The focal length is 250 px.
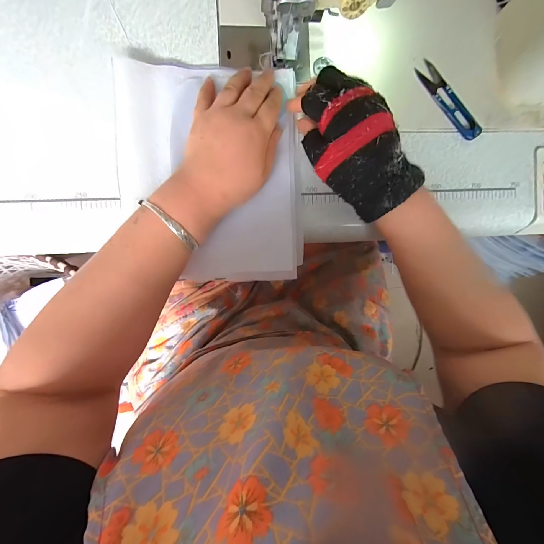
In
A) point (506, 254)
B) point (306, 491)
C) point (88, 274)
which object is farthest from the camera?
point (506, 254)

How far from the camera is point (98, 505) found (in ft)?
0.48

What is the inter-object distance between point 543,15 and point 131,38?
0.43 meters

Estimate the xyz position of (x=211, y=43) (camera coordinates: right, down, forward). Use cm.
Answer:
(-6.6, -25.0, 27.7)

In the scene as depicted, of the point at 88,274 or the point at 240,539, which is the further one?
the point at 88,274

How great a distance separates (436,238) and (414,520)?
0.21 metres

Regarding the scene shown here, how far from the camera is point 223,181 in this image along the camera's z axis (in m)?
0.23

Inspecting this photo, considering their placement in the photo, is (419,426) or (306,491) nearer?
(306,491)

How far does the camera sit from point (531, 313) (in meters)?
1.31

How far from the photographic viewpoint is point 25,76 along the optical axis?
10.44 inches

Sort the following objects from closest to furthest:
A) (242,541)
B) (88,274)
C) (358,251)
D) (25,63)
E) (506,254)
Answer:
(242,541)
(88,274)
(25,63)
(358,251)
(506,254)

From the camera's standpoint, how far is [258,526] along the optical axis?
4.70 inches

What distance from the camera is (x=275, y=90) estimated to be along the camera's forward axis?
269mm

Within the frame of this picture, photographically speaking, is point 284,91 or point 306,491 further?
point 284,91

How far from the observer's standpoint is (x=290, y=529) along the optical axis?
11.8 cm

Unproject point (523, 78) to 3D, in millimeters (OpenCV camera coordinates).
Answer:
(283, -218, 285)

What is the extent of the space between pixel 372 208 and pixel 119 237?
0.739 ft

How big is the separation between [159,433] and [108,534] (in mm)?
56

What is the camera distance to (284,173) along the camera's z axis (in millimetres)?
274

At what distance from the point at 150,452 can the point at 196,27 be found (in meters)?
0.40

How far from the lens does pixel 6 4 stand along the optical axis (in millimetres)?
263

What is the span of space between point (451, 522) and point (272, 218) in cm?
26.0

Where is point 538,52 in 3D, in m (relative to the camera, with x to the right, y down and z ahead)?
(0.283, -0.232, 0.267)
